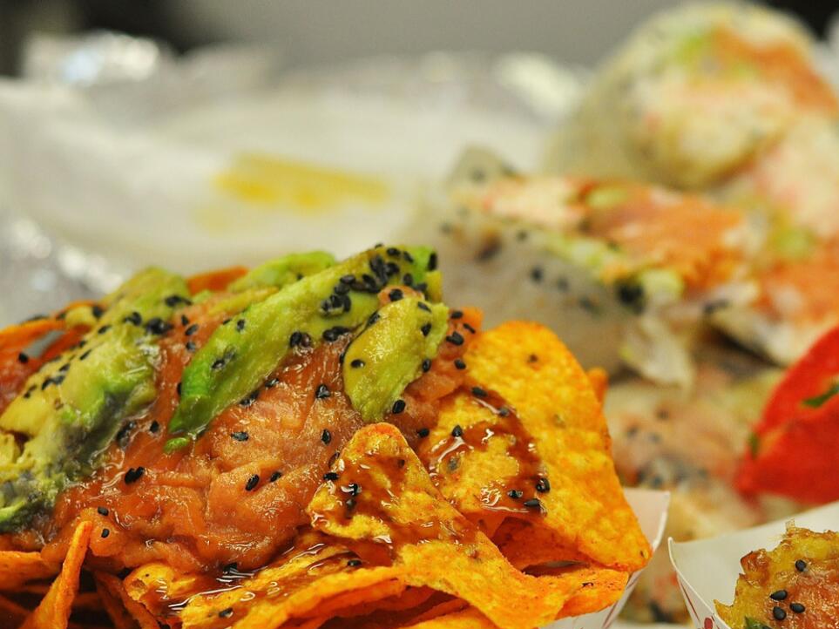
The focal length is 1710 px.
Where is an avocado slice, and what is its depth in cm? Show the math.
Position in the image: (293, 328)
Endpoints: (170, 424), (428, 248)
Span in pixels = √((428 - 170)² + (424 - 248)²) = 312 px
True span ≈ 6.8 cm
Distance = focal length × true span / span in pixels = 1710 × 6.8 / 312 = 37.3 cm
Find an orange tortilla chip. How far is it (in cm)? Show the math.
Position in the image: (429, 533)
Endpoints: (339, 465), (550, 620)
Span in pixels = √((550 - 339)² + (620 - 465)²) = 262 px
True span ≈ 5.3 cm
Distance = focal length × true span / span in pixels = 1710 × 5.3 / 262 = 34.6 cm
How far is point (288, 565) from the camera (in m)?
0.347
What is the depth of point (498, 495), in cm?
36.2
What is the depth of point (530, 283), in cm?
49.9
